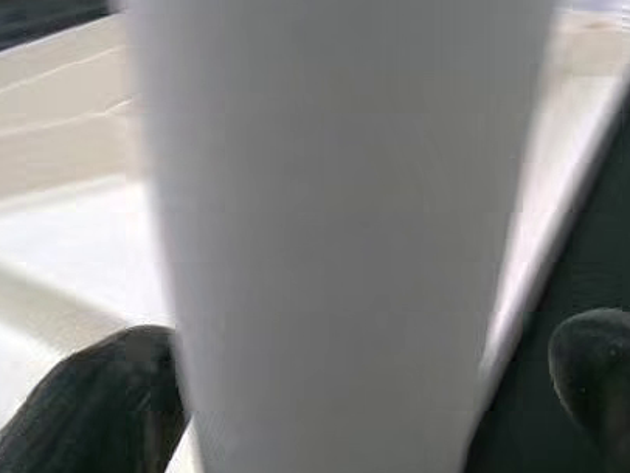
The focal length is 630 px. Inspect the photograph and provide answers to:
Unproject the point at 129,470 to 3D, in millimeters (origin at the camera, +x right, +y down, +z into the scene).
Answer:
(-20, 26, 67)

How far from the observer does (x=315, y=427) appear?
0.199ft

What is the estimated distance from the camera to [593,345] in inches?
3.52

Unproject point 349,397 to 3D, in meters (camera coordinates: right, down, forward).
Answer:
(0.003, 0.015, 0.059)

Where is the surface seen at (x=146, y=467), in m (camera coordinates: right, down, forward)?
(-0.019, 0.026, 0.070)

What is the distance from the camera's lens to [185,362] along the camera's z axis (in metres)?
0.069

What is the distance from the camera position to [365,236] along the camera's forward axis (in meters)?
0.054

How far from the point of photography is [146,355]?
77 mm

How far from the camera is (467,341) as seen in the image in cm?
6.3

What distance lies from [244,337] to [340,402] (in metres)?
0.011

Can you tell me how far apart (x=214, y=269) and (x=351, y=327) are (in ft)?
0.044

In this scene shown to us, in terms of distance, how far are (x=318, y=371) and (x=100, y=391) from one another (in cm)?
2.8

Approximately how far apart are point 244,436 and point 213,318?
0.050ft

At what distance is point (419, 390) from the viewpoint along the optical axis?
2.33 inches

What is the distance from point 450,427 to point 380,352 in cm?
1.7

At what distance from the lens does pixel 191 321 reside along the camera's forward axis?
2.37 inches

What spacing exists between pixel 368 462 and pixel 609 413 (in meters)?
0.041

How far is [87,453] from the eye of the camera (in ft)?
0.209
